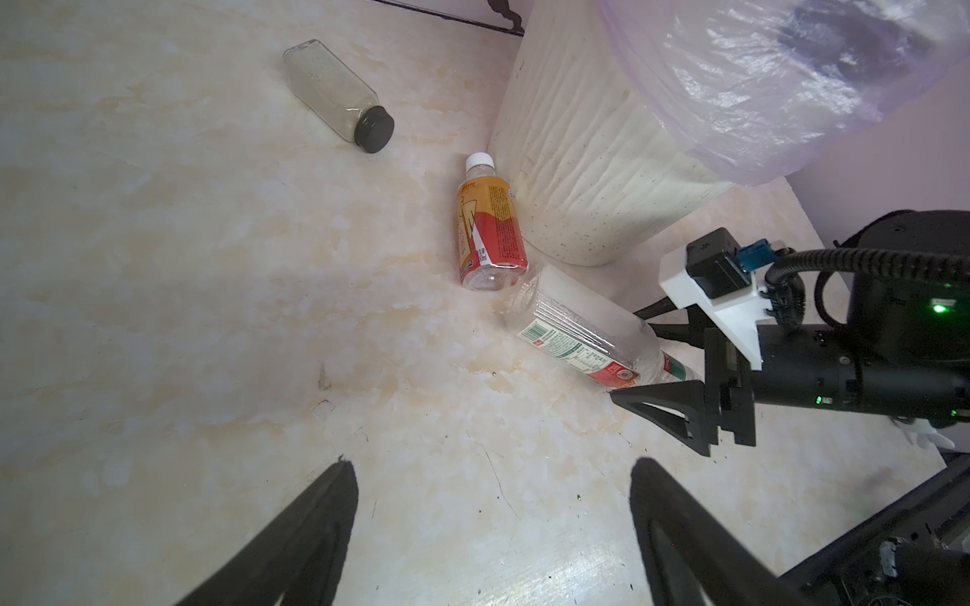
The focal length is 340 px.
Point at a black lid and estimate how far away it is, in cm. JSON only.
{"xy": [375, 124], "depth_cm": 32.8}
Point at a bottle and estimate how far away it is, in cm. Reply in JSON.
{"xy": [328, 87], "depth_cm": 32.2}
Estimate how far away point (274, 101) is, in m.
0.337
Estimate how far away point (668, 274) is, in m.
0.238
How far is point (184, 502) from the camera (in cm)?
21.3
